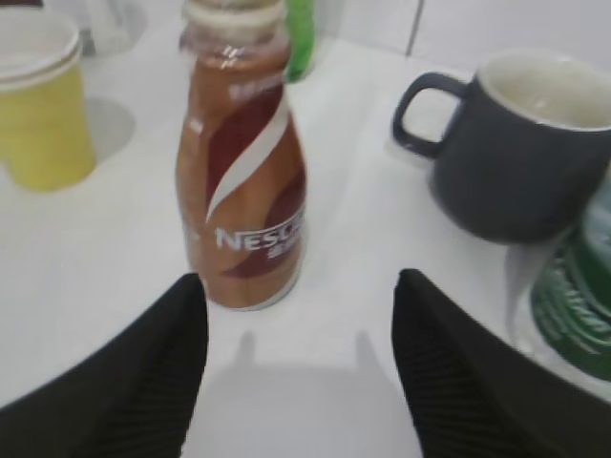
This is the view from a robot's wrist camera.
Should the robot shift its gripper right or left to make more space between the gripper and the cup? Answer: Left
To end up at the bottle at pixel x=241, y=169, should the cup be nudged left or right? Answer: Left
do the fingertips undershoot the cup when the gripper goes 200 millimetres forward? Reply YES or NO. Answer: NO
